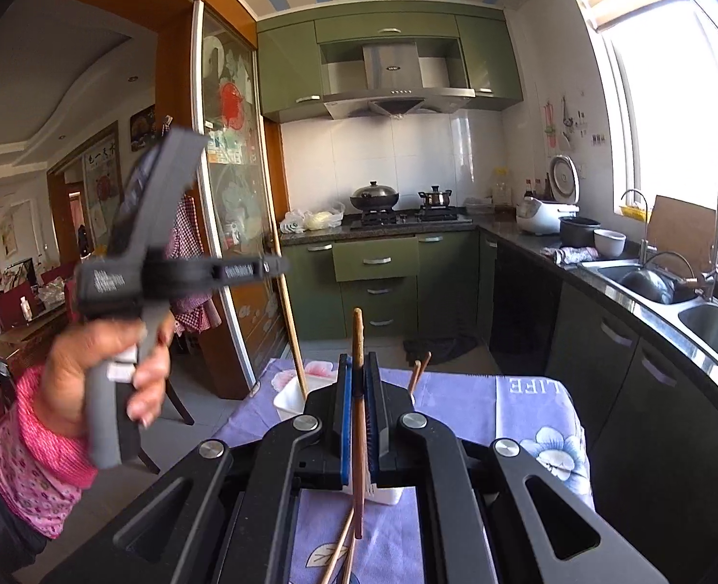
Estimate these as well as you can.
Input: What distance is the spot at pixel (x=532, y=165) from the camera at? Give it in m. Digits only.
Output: 1.635
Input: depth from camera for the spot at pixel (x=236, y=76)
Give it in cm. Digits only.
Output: 127.5
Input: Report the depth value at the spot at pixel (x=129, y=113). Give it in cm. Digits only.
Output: 185.1
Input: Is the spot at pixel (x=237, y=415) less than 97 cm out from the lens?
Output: yes
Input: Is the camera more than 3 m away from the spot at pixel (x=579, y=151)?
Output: no
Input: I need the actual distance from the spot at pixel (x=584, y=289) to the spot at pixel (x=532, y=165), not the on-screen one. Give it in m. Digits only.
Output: 1.362
